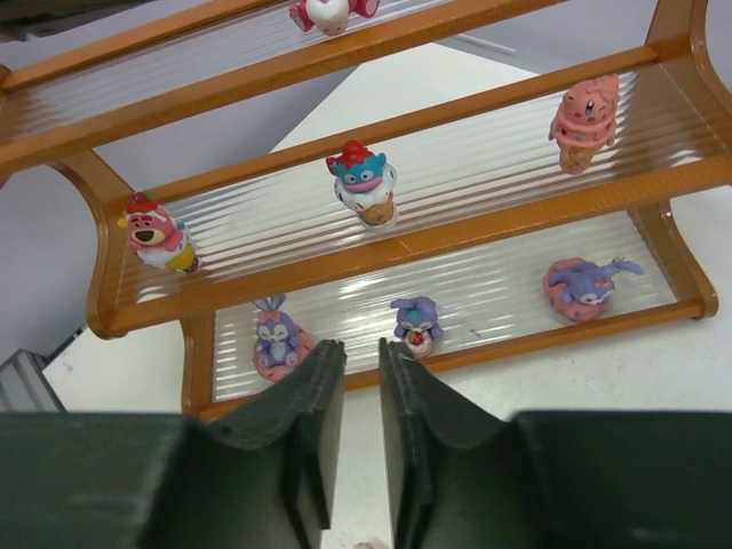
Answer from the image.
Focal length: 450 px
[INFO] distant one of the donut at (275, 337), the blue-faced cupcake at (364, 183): The donut
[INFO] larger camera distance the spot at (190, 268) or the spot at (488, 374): The spot at (488, 374)
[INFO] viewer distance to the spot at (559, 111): 0.29 meters
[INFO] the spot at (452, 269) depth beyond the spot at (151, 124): 0.23 meters
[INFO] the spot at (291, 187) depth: 0.39 meters
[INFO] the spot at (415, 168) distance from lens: 0.36 meters
